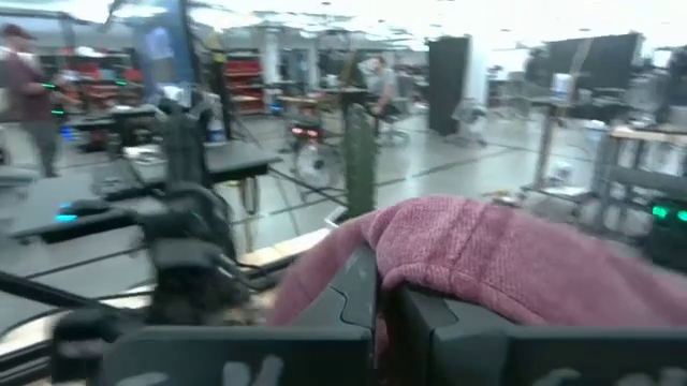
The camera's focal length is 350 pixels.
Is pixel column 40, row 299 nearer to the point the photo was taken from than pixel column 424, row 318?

no

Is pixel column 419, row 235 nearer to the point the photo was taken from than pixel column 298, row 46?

yes

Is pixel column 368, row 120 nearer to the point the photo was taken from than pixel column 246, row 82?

yes

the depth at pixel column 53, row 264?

about 249.0 centimetres

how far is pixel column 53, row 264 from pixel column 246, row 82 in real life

about 335.8 centimetres

